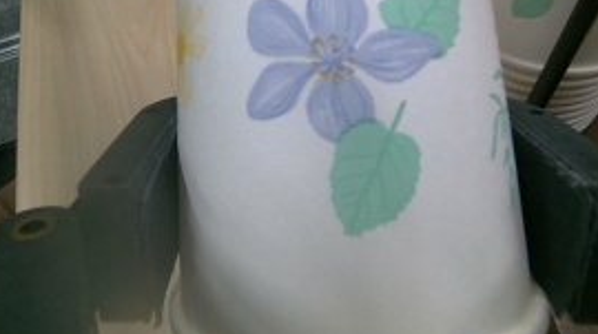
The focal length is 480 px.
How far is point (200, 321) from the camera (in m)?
0.06
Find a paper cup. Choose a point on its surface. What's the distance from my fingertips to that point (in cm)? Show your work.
Where the fingertips would meet: at (333, 135), depth ≈ 11.2 cm
Paper cup: at (353, 259), depth ≈ 5.5 cm
Forward = object depth - fingertip depth = 5.5 - 11.2 = -5.7 cm
Right of the fingertips ≈ -0.2 cm
Down from the fingertips ≈ 1.0 cm
Distance = sqrt(forward^2 + right^2 + down^2) = sqrt((-5.7)^2 + (-0.2)^2 + 1.0^2) = 5.8 cm
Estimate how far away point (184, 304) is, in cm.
6.7
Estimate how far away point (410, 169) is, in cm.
5.5
